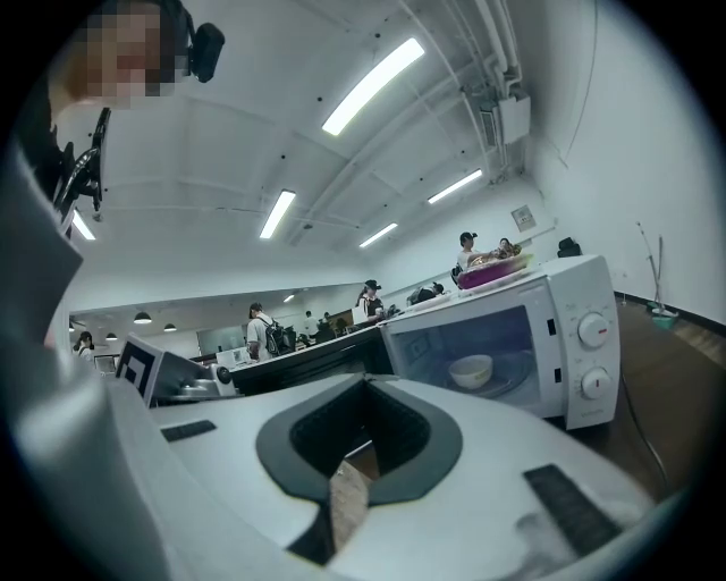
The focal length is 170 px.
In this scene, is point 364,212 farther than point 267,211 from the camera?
Yes

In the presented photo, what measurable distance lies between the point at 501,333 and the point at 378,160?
317.0 cm

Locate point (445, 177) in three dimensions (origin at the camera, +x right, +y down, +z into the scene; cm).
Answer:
(183.0, -259.1, 329.8)

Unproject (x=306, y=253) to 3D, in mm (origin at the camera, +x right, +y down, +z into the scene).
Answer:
(-1654, -1049, 4648)

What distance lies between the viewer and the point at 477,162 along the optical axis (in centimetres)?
280.5

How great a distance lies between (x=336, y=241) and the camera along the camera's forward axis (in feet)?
16.55

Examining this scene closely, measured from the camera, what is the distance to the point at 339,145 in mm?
2311

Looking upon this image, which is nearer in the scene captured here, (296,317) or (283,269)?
(283,269)

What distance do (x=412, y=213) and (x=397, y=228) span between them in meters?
0.63

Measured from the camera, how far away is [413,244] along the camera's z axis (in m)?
4.82

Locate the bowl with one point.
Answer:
(472,371)

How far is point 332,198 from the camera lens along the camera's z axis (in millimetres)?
3299

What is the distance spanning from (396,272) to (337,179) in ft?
10.16

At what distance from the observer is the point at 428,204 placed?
412.1 centimetres

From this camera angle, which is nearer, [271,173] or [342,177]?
[271,173]

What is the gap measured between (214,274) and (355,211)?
12.023ft

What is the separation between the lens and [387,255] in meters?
5.33

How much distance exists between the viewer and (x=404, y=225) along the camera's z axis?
4734mm
